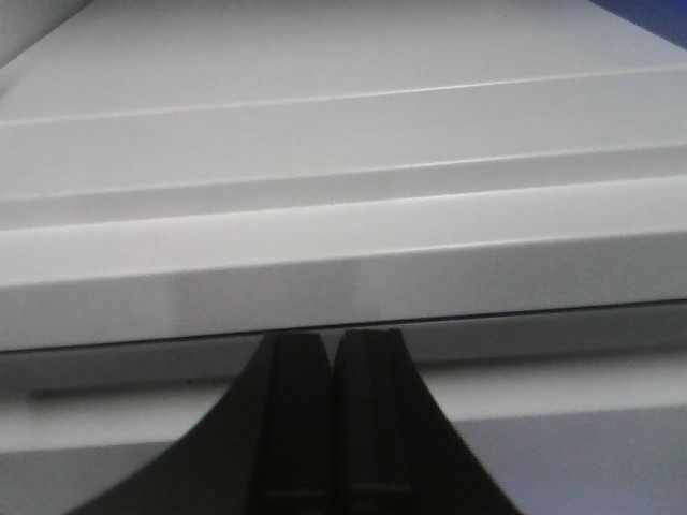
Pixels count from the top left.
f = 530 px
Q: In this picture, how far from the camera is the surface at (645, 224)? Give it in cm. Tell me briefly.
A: From where the picture was taken, the surface at (645, 224) is about 14.4 cm away.
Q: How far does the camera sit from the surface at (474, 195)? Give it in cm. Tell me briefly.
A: Seen from the camera, the surface at (474, 195) lies at a depth of 16.0 cm.
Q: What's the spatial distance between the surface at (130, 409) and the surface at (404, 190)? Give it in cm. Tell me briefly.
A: The surface at (130, 409) and the surface at (404, 190) sit about 11.4 cm from each other.
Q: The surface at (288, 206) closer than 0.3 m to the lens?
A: Yes.
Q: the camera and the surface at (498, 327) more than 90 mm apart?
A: Yes.
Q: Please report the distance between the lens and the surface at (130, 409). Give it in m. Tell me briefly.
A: The depth of the surface at (130, 409) is 0.176 m.
